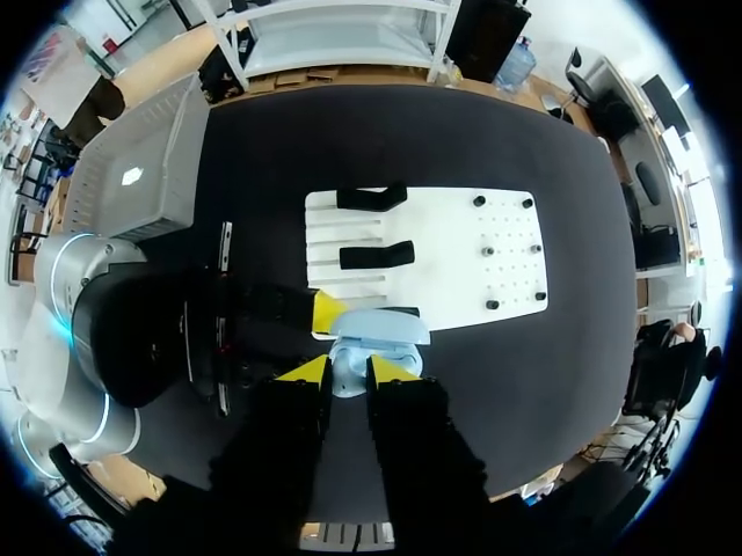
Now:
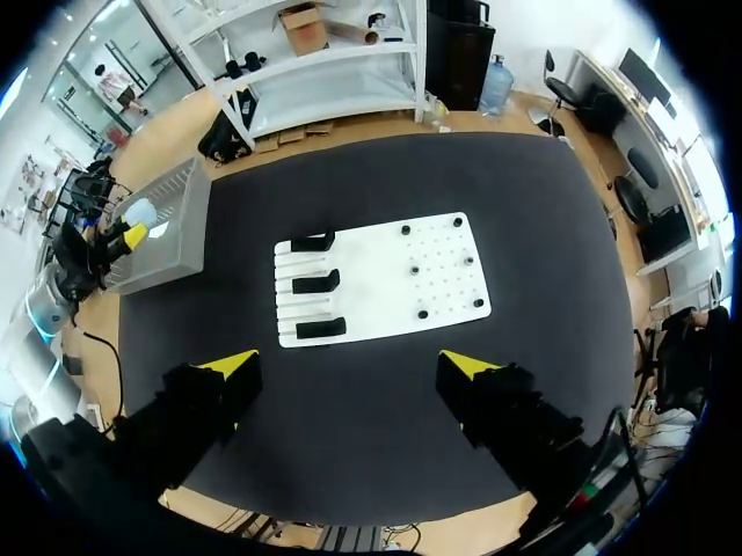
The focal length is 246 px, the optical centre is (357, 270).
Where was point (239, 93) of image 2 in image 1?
[237, 31]
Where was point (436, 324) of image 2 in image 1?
[501, 316]
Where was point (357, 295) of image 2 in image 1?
[423, 275]
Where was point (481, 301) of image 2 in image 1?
[543, 295]
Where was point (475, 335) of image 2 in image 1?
[532, 329]
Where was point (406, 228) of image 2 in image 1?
[480, 199]
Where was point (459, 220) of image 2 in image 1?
[530, 201]
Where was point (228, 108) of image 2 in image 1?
[226, 43]
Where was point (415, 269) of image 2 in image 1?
[489, 250]
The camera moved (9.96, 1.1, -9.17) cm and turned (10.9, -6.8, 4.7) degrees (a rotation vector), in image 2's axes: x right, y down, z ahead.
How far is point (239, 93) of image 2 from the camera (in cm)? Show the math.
Match in image 1: (237, 31)
Lens distortion: too large to triangulate
Estimated depth ≈ 140.5 cm
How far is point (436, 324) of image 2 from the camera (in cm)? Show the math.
Match in image 1: (501, 316)
Lens distortion: too large to triangulate
Estimated depth ≈ 30.5 cm
